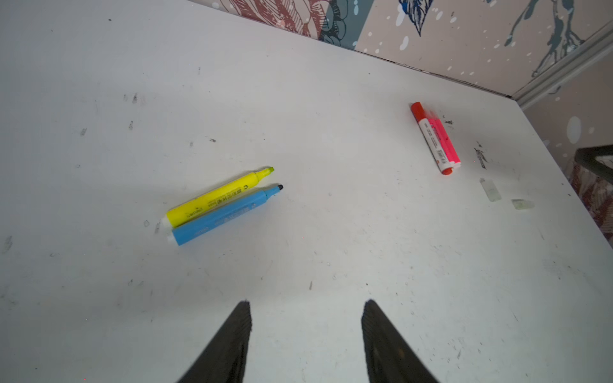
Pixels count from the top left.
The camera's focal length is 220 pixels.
**Relative to the gripper in the camera image, which side does the blue pen near 192,229 occupy, left or right?**
Left.

**From the wrist camera's view, which side of the blue pen near 192,229 faces away from the gripper: right or left?**
Left.

